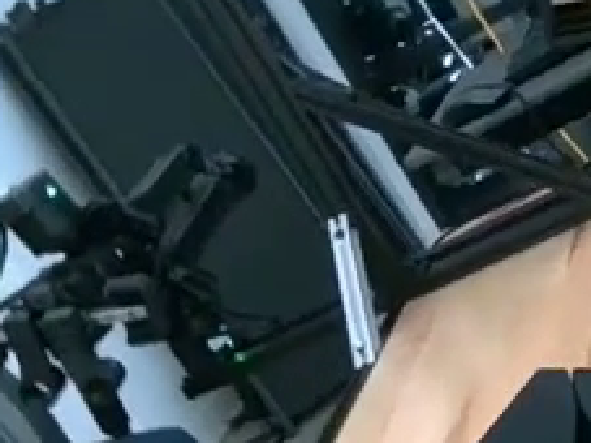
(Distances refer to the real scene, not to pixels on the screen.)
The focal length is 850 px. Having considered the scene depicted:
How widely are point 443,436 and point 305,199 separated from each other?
33.4cm

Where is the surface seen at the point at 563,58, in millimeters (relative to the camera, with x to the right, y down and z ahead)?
(362, -223, 1112)

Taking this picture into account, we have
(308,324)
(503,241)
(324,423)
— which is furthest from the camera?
(308,324)

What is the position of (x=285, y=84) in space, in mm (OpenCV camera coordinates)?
(-5, -120, 777)

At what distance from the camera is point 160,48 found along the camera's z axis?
291.4 cm

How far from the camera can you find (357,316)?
2.469 ft

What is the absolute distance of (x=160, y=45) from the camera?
9.554ft

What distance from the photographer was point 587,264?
2.095ft

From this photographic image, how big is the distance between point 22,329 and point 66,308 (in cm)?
3.9

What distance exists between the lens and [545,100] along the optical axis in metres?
1.049

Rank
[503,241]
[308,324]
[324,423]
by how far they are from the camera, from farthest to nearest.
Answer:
[308,324], [503,241], [324,423]

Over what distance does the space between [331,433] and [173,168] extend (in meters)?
0.456

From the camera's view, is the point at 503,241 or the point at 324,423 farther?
the point at 503,241

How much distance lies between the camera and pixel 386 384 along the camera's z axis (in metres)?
0.662

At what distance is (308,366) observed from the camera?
32.05 inches

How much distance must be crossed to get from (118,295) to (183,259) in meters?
0.128

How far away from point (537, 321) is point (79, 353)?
397 millimetres

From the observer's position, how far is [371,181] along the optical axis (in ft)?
2.672

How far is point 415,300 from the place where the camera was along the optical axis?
2.648ft

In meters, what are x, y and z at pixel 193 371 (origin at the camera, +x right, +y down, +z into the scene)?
(-0.100, 0.157, 0.925)

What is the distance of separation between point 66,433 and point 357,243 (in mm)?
1528

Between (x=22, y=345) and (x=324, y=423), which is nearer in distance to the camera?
(x=324, y=423)
